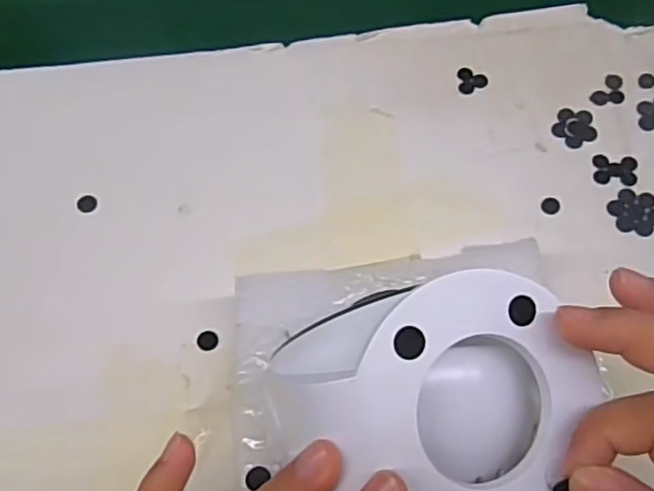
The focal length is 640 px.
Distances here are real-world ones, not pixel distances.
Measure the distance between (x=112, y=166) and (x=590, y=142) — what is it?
27.7 centimetres

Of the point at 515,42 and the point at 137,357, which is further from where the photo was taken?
the point at 515,42

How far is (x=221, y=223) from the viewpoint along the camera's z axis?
36.3cm

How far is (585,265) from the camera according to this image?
1.115 ft

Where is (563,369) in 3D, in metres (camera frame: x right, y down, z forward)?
(0.077, 0.040, 0.200)

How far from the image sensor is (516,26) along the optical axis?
40.5cm

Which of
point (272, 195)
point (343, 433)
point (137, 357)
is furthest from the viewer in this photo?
point (272, 195)

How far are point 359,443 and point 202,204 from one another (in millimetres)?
216

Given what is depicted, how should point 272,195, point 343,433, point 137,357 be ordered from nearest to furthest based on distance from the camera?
point 343,433 → point 137,357 → point 272,195

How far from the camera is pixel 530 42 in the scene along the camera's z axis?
0.40m

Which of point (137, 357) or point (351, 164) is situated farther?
point (351, 164)

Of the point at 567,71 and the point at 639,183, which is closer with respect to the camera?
the point at 639,183

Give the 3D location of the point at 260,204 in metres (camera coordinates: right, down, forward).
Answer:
(-0.036, -0.023, 0.367)

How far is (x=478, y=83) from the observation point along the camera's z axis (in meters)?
0.39

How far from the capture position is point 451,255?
30.4cm

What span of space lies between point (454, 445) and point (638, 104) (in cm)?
27.3

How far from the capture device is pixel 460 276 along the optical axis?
0.635ft

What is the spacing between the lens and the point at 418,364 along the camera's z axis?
187mm

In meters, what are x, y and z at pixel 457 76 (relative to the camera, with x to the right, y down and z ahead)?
(0.081, -0.104, 0.395)

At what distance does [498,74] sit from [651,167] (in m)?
0.11

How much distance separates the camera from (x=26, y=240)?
14.44 inches

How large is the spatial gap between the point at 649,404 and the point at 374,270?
145mm

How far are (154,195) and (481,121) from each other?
0.19 m
